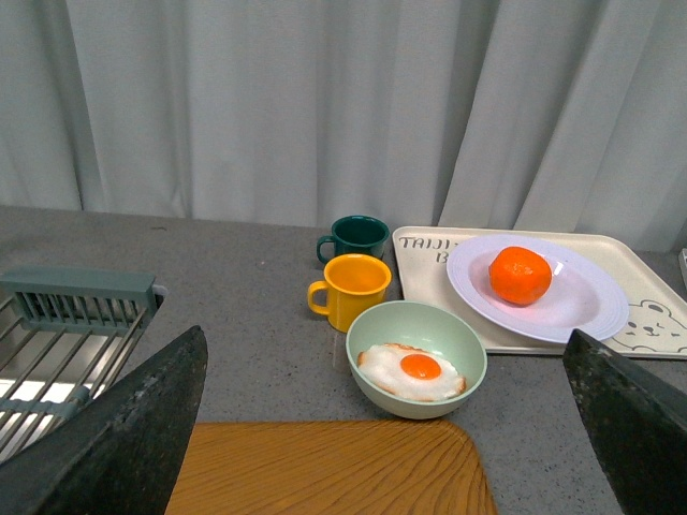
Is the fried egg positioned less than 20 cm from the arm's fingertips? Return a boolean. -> false
